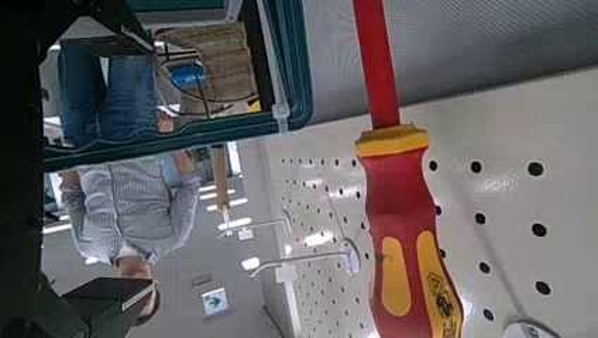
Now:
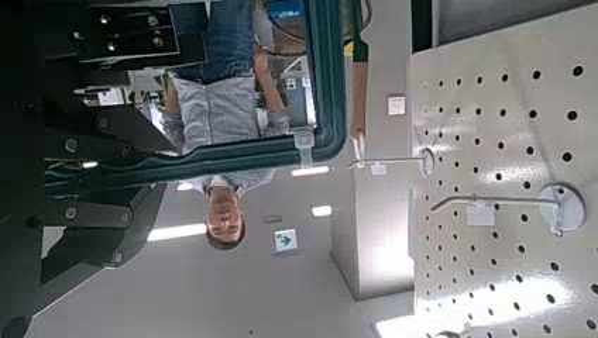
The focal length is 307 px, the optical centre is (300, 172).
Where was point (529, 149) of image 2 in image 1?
[330, 214]
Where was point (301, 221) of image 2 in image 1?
[231, 278]
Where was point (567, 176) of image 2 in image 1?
[348, 234]
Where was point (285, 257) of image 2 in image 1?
[217, 319]
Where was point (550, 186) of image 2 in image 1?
[342, 241]
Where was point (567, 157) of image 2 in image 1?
[345, 219]
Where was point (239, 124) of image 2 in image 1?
[146, 191]
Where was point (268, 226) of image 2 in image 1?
[197, 288]
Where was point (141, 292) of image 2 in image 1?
out of view
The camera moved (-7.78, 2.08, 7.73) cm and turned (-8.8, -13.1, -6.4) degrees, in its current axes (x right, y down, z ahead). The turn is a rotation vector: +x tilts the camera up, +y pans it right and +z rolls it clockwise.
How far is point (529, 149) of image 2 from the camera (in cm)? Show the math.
Same point in image 1: (330, 214)
Lens distortion: small
With the camera's turn undone = (330, 214) rotated by (8.8, 13.1, 6.4) degrees = (401, 175)
Disparity in x = 401 - 529 = -128 px
Pixels from centre = 401 - 300 = 101 px
Depth = (focal length × move right - pixels from centre × move ahead) / disparity = (307 × (-7.78) - 101 × 7.73) / (-128) = (-2388.46 - 780.73) / (-128) = -3169.19 / (-128) = 24.8 cm
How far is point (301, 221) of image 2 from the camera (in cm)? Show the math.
Same point in image 1: (231, 278)
Lens distortion: small
With the camera's turn undone = (231, 278) rotated by (8.8, 13.1, 6.4) degrees = (295, 221)
Disparity in x = 295 - 301 = -6 px, too small to triangulate
Estimated depth ≈ 360.3 cm
